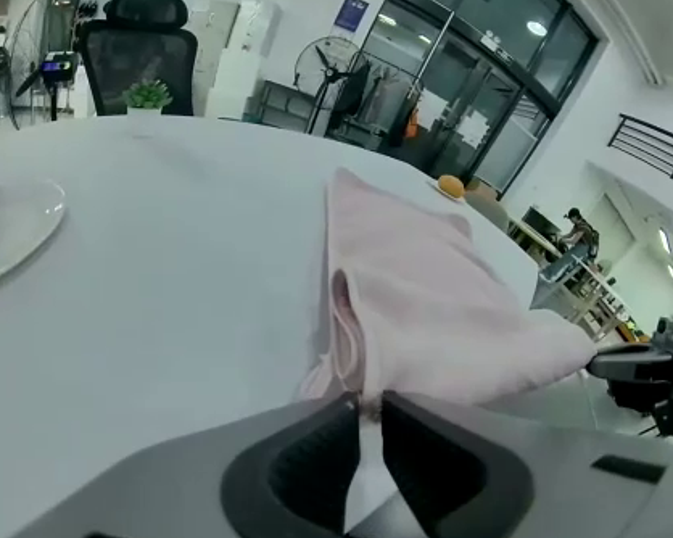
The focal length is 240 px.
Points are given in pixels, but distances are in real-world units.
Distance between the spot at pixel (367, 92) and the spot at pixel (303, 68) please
91.6 centimeters
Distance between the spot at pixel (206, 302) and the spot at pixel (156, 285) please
3.8 centimeters
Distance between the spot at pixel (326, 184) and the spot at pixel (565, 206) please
585.5 centimeters
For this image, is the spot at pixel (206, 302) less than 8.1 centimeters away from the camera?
No
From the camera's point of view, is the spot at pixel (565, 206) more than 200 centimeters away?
Yes
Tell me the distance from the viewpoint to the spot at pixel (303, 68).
260.9 centimeters
